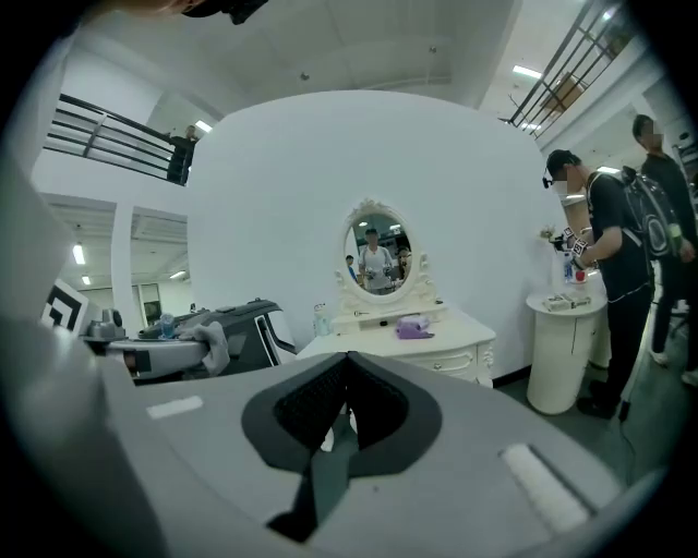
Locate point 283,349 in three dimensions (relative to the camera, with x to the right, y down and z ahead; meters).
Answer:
(-0.413, 0.453, 0.919)

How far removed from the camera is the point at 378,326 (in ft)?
3.392

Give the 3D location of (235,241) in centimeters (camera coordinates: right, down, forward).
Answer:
(-106.8, -31.4, 133.2)

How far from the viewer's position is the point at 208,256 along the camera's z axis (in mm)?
1434

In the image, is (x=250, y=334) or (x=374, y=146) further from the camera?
(x=374, y=146)

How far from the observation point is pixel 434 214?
98.5 cm

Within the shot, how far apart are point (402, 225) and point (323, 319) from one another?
0.810m

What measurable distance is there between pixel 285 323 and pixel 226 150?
2066 millimetres

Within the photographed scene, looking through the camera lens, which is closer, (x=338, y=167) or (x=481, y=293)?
(x=481, y=293)

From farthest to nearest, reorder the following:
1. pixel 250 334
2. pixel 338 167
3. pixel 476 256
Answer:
pixel 338 167 → pixel 476 256 → pixel 250 334

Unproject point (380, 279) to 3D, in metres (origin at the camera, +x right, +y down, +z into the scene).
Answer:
(0.202, 0.029, 1.118)

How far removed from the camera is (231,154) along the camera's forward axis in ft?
4.439

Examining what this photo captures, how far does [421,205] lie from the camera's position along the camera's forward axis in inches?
39.32

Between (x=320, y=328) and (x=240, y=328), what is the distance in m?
0.503

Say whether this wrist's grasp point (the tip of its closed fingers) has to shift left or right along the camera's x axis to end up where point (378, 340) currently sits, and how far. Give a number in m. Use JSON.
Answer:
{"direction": "right", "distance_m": 0.157}

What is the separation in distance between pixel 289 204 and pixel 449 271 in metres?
1.259

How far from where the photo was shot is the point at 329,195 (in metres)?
1.118

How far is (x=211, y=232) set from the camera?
1419 millimetres

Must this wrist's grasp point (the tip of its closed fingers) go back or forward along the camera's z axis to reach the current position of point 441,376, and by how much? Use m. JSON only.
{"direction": "back", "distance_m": 0.035}

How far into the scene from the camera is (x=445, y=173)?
951 mm

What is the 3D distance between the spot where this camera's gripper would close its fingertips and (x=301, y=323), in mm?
1196

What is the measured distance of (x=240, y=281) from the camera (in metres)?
1.329

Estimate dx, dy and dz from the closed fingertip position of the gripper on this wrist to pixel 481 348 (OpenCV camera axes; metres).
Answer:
(0.605, 0.281, 0.497)

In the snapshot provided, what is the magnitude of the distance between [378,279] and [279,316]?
0.710 m

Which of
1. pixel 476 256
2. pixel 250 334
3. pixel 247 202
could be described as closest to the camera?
pixel 250 334

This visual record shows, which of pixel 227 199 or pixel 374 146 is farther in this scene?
pixel 227 199

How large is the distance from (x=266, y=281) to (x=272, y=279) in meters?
0.060
